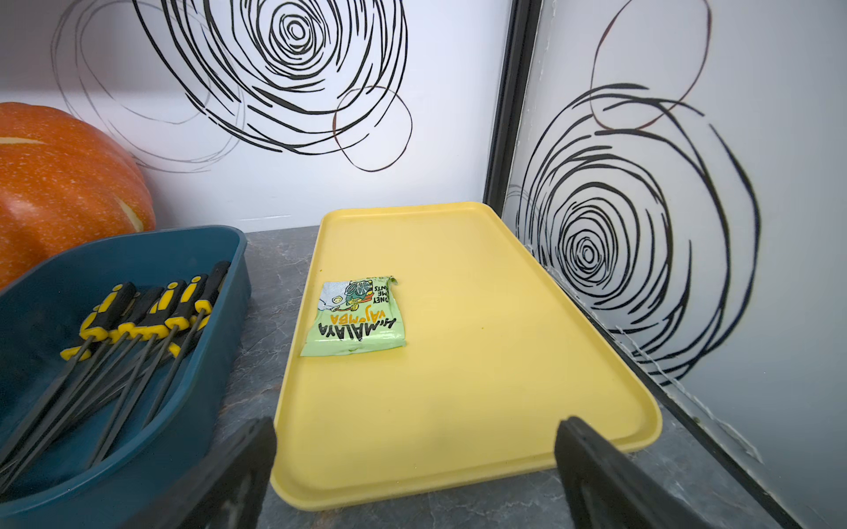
* **sensor-to-green packet at <357, 322> distance:** 0.286 meters.
* **width of the green packet at <357, 322>:** 0.082 meters.
